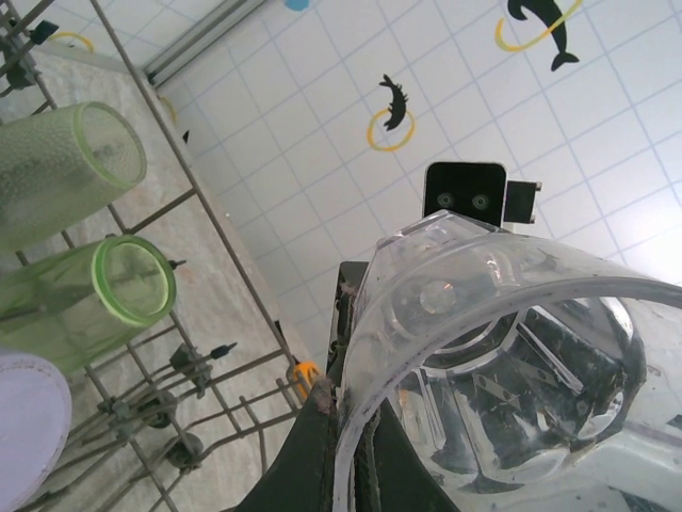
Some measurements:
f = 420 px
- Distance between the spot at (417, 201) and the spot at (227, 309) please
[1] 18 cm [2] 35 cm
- 2
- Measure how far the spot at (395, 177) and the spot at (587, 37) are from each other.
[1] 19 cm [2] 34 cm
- 2
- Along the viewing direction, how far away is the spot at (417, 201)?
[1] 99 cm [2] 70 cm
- 2
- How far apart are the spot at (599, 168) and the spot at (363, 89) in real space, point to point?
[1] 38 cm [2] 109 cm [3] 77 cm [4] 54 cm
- 1
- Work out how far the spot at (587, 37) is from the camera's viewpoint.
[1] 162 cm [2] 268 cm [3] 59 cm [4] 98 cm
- 3
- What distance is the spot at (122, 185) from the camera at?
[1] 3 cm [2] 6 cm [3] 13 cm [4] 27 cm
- 4
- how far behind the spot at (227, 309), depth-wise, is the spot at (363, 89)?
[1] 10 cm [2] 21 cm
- 1
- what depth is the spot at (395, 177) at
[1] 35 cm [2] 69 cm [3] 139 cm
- 2
